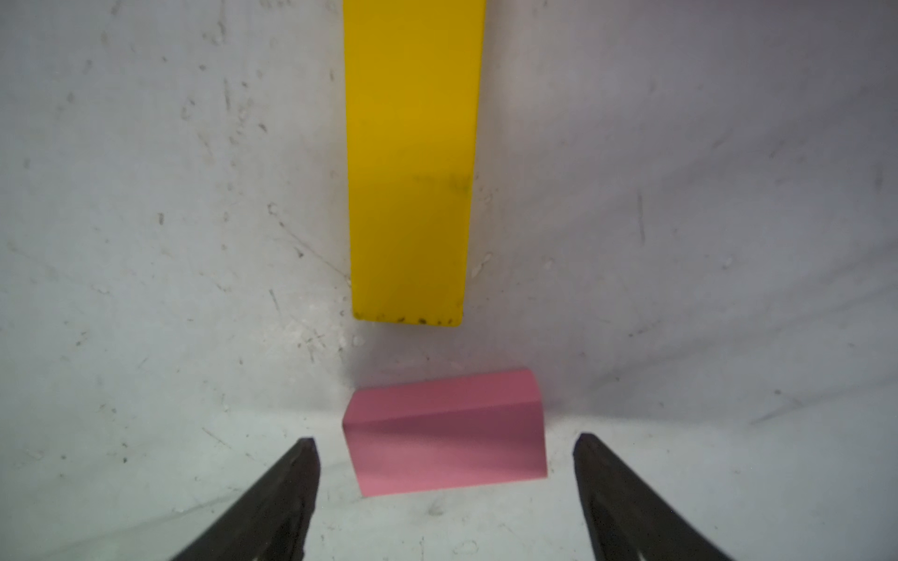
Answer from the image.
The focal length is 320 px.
Out of the light pink block located at <459, 431> and the yellow block located at <413, 43>, which is closer in? Answer: the yellow block
How long is the light pink block located at <459, 431> in actual size, in centimetres? Answer: ~6.0 centimeters
